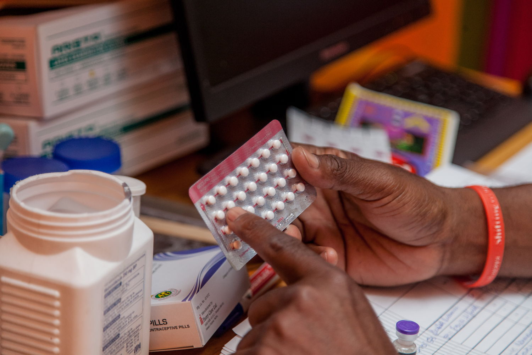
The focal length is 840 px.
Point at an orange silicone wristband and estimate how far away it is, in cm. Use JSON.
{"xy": [492, 237], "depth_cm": 61.7}
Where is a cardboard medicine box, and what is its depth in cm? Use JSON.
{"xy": [192, 296], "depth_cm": 52.4}
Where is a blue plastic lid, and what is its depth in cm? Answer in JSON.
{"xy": [89, 154], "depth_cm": 60.3}
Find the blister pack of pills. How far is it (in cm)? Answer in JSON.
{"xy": [252, 189], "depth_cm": 54.7}
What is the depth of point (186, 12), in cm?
65.1
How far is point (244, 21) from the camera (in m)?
0.704
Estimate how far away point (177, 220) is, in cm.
67.8
